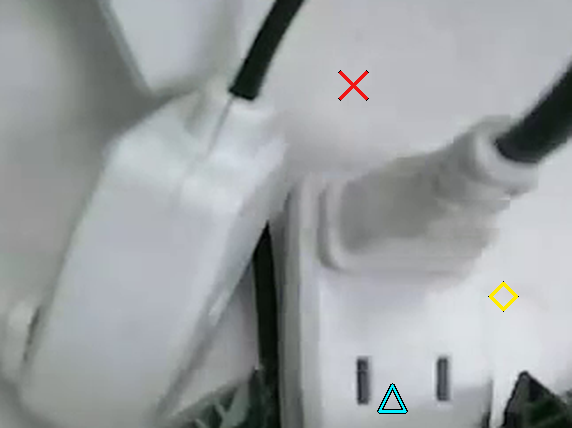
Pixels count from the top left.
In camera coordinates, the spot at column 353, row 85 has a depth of 14 centimeters.
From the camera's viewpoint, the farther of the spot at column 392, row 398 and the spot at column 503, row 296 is the spot at column 503, row 296.
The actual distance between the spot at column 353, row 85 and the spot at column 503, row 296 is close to 5 centimeters.
